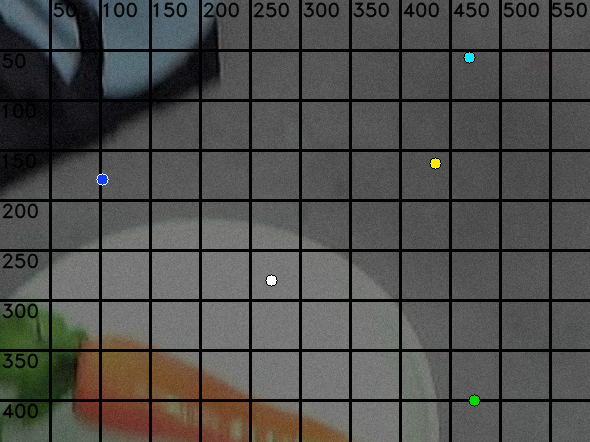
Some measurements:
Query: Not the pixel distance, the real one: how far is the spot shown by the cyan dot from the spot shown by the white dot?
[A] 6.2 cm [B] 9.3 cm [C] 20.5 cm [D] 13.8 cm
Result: C
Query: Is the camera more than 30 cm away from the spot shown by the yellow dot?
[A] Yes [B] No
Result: A
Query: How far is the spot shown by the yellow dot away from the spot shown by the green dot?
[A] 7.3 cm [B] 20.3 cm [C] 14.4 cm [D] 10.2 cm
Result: C
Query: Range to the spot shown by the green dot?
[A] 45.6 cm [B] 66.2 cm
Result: A
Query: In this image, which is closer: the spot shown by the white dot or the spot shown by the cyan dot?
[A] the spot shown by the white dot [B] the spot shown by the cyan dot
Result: A
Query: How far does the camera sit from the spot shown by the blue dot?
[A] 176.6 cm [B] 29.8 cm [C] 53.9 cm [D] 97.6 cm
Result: C
